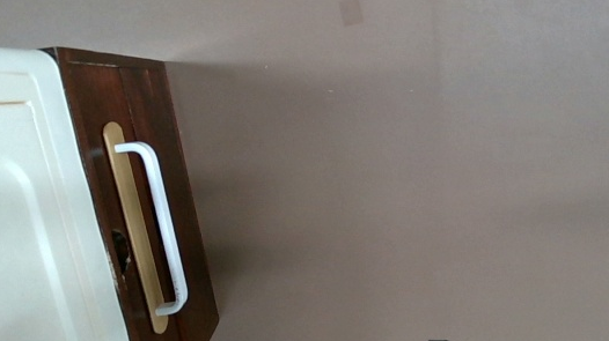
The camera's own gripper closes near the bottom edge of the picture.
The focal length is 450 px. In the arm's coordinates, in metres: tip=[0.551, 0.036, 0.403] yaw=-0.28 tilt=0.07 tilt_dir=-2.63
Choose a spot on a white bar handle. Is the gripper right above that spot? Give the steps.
White bar handle: pixel (140, 148)
Spot straight below the gripper: (330, 156)
Gap right in the image ~ -0.165 m
Gap up in the image ~ 0.032 m
Image right, in the arm's axes = (cos(yaw), sin(yaw)) = (cos(-0.28), sin(-0.28)) = (0.961, -0.276)
Image up, in the arm's axes = (-sin(yaw), cos(yaw)) = (0.276, 0.961)
Move = gap right * image right + gap up * image up = -0.165 * (0.961, -0.276) + 0.032 * (0.276, 0.961) = (-0.150, 0.076) m
Target = tip + move = (0.551, 0.036) + (-0.150, 0.076) = (0.401, 0.112) m
Length of the move = sqrt((-0.150)**2 + 0.076**2) = 0.168 m
Lined up (within 0.02 m)? 0.168 >= 0.02, so no
